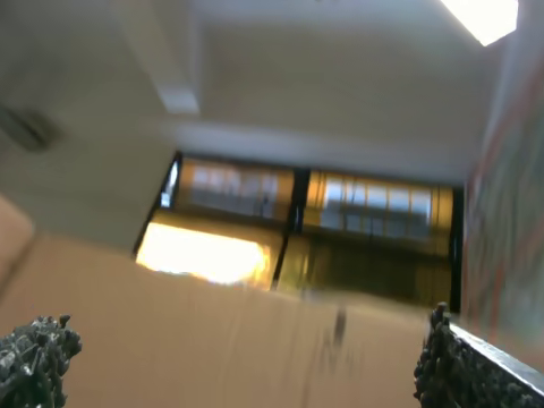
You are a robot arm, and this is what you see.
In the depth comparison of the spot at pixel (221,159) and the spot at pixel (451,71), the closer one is the spot at pixel (451,71).
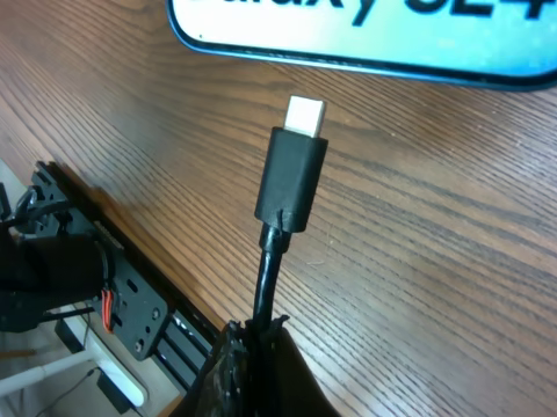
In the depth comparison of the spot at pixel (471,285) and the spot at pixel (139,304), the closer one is the spot at pixel (471,285).
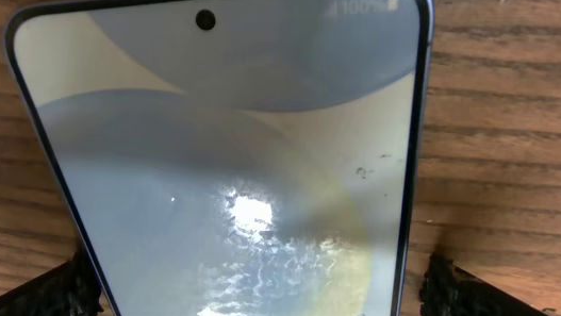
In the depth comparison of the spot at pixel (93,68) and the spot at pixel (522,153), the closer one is the spot at pixel (93,68).
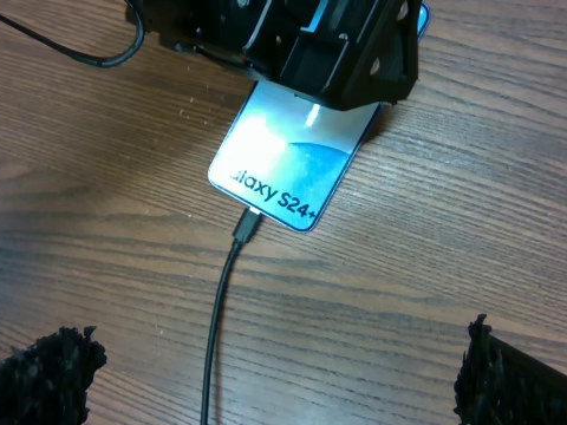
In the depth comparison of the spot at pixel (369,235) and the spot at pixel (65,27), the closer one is the spot at pixel (369,235).
